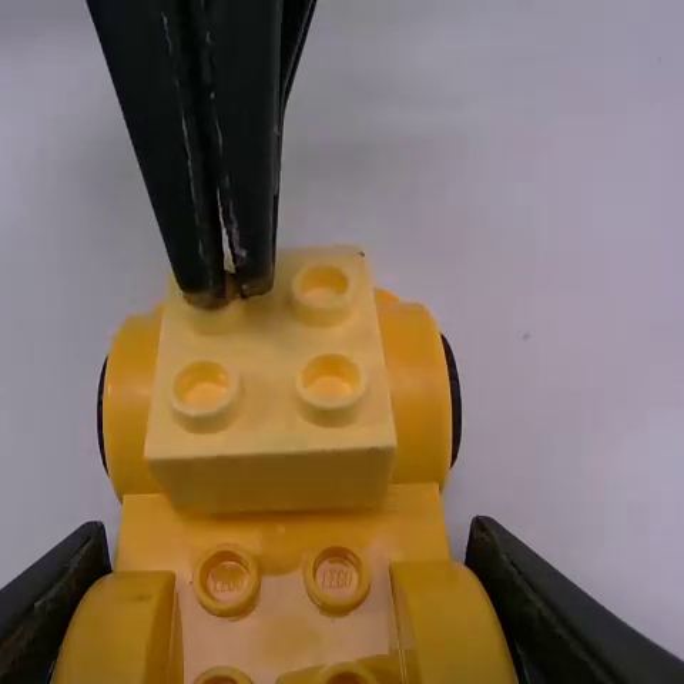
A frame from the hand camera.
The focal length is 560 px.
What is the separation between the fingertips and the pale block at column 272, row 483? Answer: approx. 2.4 centimeters
